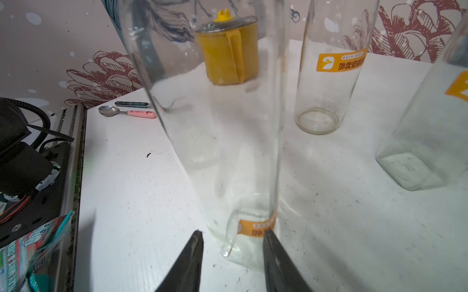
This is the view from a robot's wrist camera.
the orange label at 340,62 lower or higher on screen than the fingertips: higher
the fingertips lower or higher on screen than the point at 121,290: higher
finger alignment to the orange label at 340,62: right by 12.2 centimeters; up by 8.2 centimeters
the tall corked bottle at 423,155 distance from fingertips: 26.4 centimeters
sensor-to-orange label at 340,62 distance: 18.8 centimeters
